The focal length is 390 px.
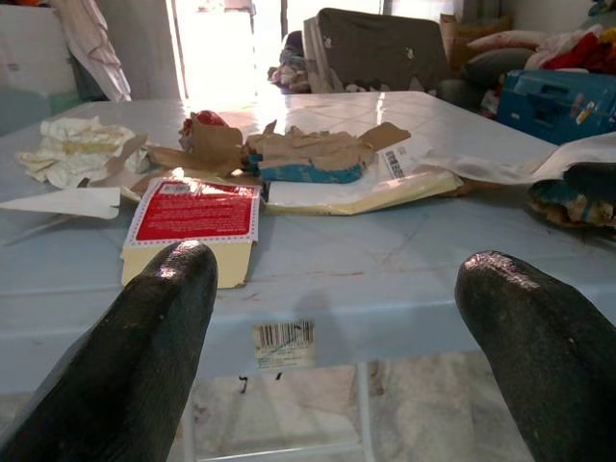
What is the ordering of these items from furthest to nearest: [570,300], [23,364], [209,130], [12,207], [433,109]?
[433,109]
[209,130]
[12,207]
[23,364]
[570,300]

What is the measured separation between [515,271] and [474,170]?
242mm

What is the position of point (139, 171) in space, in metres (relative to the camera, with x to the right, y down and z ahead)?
(-0.172, -0.058, 0.390)

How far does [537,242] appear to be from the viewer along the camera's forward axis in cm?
27.4

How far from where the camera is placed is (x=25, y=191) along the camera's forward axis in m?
0.367

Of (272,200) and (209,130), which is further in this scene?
(209,130)

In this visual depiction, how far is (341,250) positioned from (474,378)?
100.8 cm

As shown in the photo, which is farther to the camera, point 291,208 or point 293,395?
point 293,395

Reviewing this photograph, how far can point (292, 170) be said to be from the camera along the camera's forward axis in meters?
0.349

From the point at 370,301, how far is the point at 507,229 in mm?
140

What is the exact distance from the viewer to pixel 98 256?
26.0cm

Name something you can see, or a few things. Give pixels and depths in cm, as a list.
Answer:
- carton [193,217]: 27.0 cm

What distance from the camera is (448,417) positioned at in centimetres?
97.6

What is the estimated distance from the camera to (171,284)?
77 mm

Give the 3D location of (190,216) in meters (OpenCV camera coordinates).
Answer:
(-0.084, -0.009, 0.271)

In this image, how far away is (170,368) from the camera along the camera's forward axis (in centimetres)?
7.0

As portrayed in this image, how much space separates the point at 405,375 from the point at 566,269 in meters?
0.932

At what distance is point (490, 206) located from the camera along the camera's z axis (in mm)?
328
